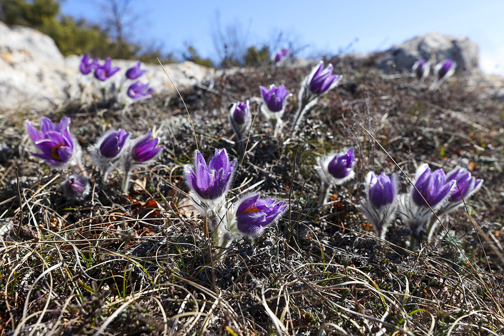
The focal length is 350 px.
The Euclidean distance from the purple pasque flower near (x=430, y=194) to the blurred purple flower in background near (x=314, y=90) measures 23 centimeters.
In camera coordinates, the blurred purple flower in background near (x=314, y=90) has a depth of 53 centimeters.
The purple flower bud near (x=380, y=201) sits 40 centimeters from the camera.
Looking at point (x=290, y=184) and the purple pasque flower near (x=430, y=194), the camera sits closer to the purple pasque flower near (x=430, y=194).
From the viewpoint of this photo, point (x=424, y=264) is 37 centimeters away.
